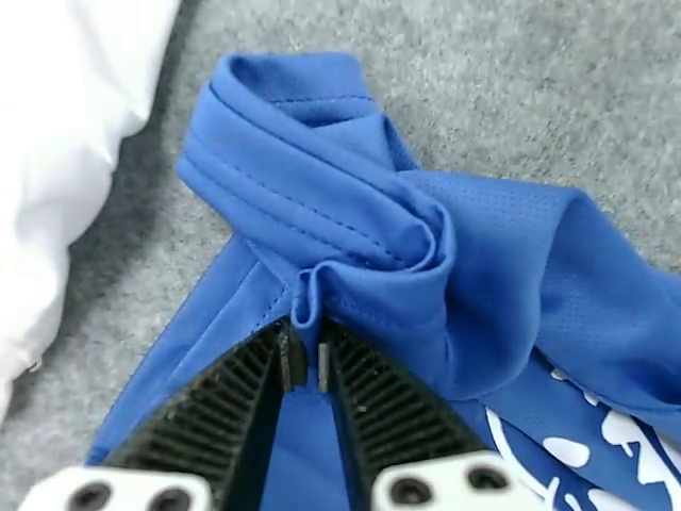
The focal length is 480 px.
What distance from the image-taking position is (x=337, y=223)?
0.116m

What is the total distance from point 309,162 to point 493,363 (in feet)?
0.232

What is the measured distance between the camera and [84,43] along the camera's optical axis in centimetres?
10.3

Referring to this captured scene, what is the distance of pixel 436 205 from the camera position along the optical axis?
112mm

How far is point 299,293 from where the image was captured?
121 mm

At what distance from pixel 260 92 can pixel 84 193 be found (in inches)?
1.77

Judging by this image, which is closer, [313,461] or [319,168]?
[319,168]

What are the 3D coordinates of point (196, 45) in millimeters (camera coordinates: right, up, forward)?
(-34, 52, 124)

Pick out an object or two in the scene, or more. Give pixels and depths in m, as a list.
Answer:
- blue shirt [512,266]: 0.116 m

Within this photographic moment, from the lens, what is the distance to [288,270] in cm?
12.3

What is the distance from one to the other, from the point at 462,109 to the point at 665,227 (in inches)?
2.82

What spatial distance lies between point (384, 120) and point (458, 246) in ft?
0.119

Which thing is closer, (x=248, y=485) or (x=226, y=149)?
(x=248, y=485)

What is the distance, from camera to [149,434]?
0.088 meters

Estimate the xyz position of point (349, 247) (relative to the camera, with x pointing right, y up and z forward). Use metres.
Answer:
(0.005, 0.001, 0.118)

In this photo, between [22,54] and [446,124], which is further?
[446,124]

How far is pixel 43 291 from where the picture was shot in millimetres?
104

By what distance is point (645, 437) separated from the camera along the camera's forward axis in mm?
139
